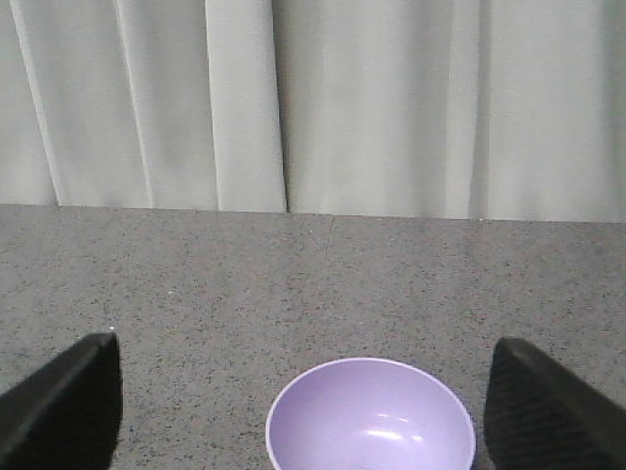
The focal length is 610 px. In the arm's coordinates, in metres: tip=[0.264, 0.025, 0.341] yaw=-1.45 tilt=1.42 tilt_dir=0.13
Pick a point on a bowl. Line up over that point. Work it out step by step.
Bowl: at (370, 448)
Spot straight below the gripper: below the picture
Error right in the picture ~ 0.043 m
Error up in the picture ~ 0.208 m
Picture right, in the arm's axes = (cos(yaw), sin(yaw)) = (cos(-1.45), sin(-1.45)) = (0.121, -0.993)
Picture up, in the arm's axes = (-sin(yaw), cos(yaw)) = (0.993, 0.121)
Move = error right * picture right + error up * picture up = 0.043 * (0.121, -0.993) + 0.208 * (0.993, 0.121) = (0.212, -0.018) m
Goal = tip + move = (0.264, 0.025) + (0.212, -0.018) = (0.476, 0.007) m
Distance to move = sqrt(0.212**2 + (-0.018)**2) = 0.213 m
Lined up before moving (within 0.02 m)? 0.213 >= 0.02, so no
